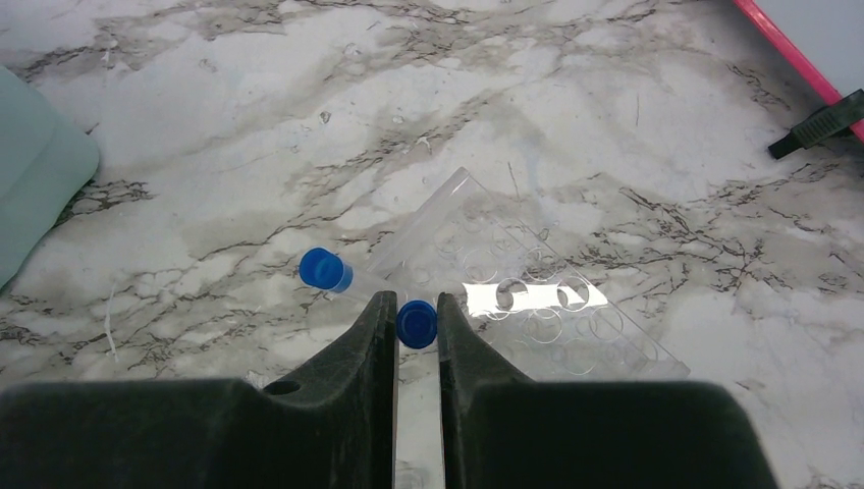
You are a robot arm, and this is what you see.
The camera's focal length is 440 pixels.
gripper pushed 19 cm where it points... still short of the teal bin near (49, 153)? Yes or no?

no

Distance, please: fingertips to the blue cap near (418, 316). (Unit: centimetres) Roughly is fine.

2 cm

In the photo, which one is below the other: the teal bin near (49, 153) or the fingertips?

the fingertips

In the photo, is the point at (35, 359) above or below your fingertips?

below

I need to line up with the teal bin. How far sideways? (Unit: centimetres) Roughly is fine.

left by 18 cm

